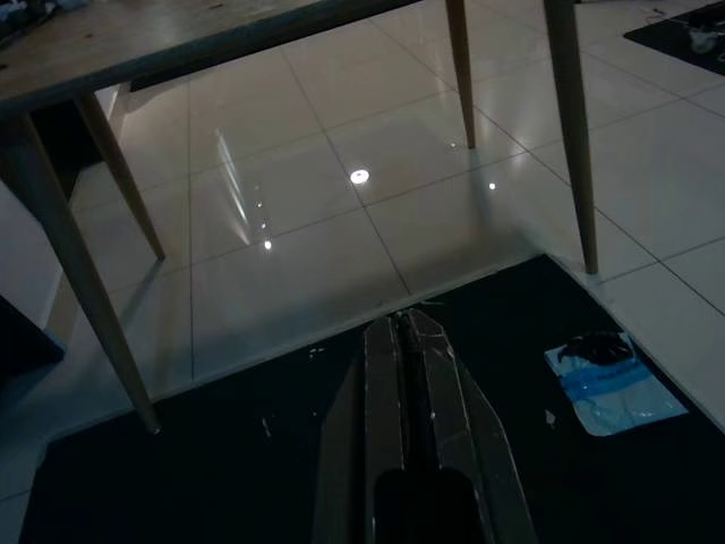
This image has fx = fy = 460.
Looking through the camera, the spot at (209, 376) is about 107.0 centimetres away.
Of the spot at (361, 200) and the wrapper @ (612, 382), the one in front from the camera's view is the wrapper @ (612, 382).
The scene depth at the spot at (141, 424) is 101.2 centimetres.
As far as I can tell, the spot at (70, 256) is 74.2 centimetres from the camera.
The distance between the camera and the spot at (435, 273) comes out to 115.2 centimetres.
